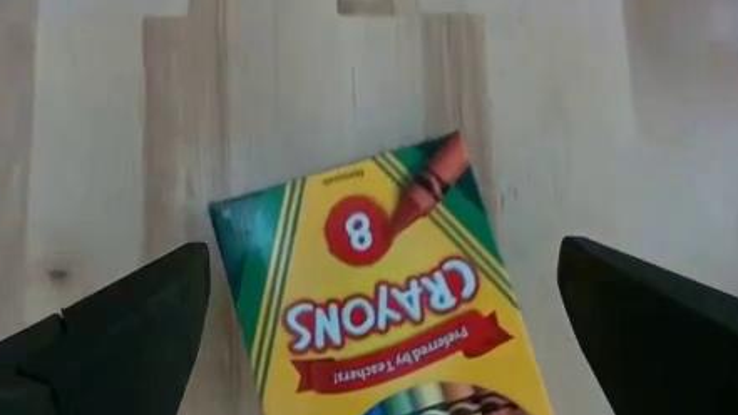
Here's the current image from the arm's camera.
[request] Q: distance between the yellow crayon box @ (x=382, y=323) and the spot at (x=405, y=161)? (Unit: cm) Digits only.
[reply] 4.3
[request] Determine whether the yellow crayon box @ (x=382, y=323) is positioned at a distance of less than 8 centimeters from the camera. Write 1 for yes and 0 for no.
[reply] 0
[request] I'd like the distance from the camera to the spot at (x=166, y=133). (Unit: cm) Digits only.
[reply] 15.1
